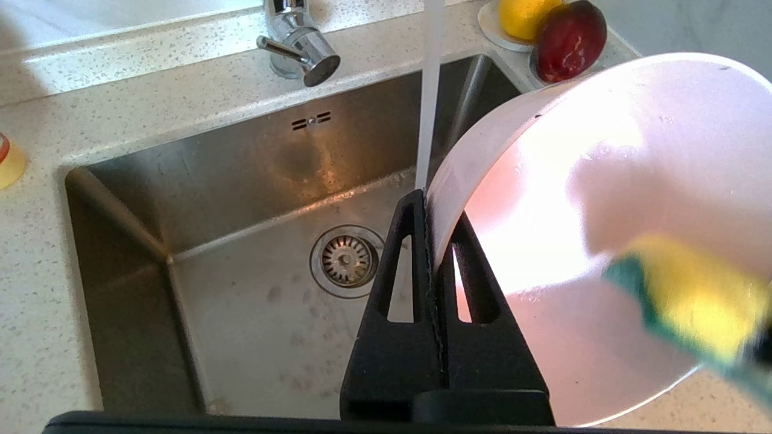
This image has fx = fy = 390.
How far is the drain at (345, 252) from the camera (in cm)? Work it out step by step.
Actual size ≈ 11.1 cm
Edge pixels: (333, 295), (354, 225)
Size in the image = √((354 - 333)² + (295 - 225)²) = 73 px
Depth = focal length × actual size / size in the image = 390 × 11.1 / 73 = 59.3 cm
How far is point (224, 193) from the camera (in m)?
0.49
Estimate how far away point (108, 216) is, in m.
0.41
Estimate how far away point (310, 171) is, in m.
0.54
